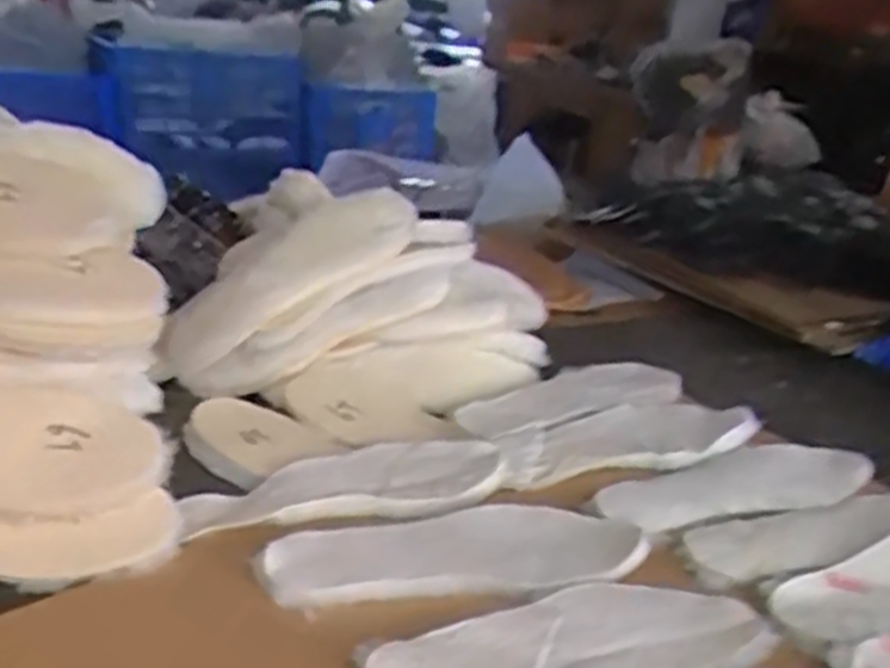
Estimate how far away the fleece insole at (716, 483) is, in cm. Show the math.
Edges: (594, 507), (872, 462)
Physical size ≈ 25.7 cm
Size in the image = √((872 - 594)² + (507 - 462)²) = 282 px
Focal length ≈ 910 px
Distance from the camera = focal length × physical size / size in the image = 910 × 25.7 / 282 = 82.9 cm
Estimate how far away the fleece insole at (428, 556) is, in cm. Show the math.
Edges: (256, 566), (644, 536)
Physical size ≈ 29.4 cm
Size in the image = √((644 - 256)² + (566 - 536)²) = 389 px
Distance from the camera = focal length × physical size / size in the image = 910 × 29.4 / 389 = 68.8 cm
